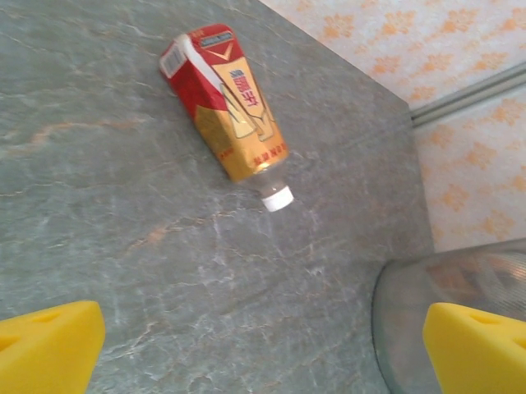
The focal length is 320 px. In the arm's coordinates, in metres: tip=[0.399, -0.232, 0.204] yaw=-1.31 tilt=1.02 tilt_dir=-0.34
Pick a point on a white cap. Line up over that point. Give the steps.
White cap: at (276, 201)
Going straight down, the gripper lands at: (87, 312)
Error right in the image: about 0.144 m
Error up in the image: about 0.101 m
Image right, in the arm's axes = (cos(yaw), sin(yaw)) = (cos(-1.31), sin(-1.31)) = (0.258, -0.966)
Image up, in the arm's axes = (-sin(yaw), cos(yaw)) = (0.966, 0.258)
Move = error right * image right + error up * image up = 0.144 * (0.258, -0.966) + 0.101 * (0.966, 0.258) = (0.135, -0.113) m
New position = tip + move = (0.399, -0.232) + (0.135, -0.113) = (0.534, -0.345) m
Length of the move = sqrt(0.135^2 + (-0.113)^2) = 0.176 m
Already lined up (within 0.02 m)? 0.176 >= 0.02, so no
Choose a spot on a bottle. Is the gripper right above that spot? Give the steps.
Bottle: at (203, 65)
Going straight down, the gripper lands at: (87, 312)
Error right in the image: about 0.047 m
Error up in the image: about 0.202 m
Image right, in the arm's axes = (cos(yaw), sin(yaw)) = (cos(-1.31), sin(-1.31)) = (0.258, -0.966)
Image up, in the arm's axes = (-sin(yaw), cos(yaw)) = (0.966, 0.258)
Move = error right * image right + error up * image up = 0.047 * (0.258, -0.966) + 0.202 * (0.966, 0.258) = (0.207, 0.007) m
New position = tip + move = (0.399, -0.232) + (0.207, 0.007) = (0.606, -0.225) m
Length of the move = sqrt(0.207^2 + 0.007^2) = 0.207 m
Lined up (within 0.02 m)? 0.207 >= 0.02, so no
